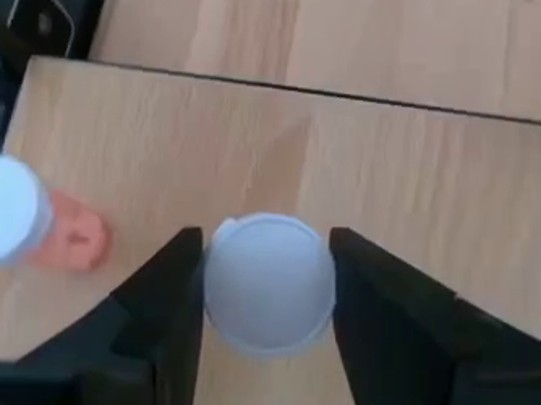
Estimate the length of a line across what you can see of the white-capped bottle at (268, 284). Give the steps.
Physical size ≈ 2.7 cm
Endpoints: (268, 214), (268, 355)
Size in pixels = 355 - 214 = 141 px
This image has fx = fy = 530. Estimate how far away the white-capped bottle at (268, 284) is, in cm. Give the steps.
Distance from the camera = focal length * physical size / size in pixels = 530 * 2.7 / 141 = 10.1 cm
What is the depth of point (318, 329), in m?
0.10
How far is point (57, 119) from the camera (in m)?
0.20
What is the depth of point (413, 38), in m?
0.24
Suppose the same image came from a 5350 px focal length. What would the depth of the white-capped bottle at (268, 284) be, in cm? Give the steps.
Distance from the camera = focal length * physical size / size in pixels = 5350 * 2.7 / 141 = 102.4 cm
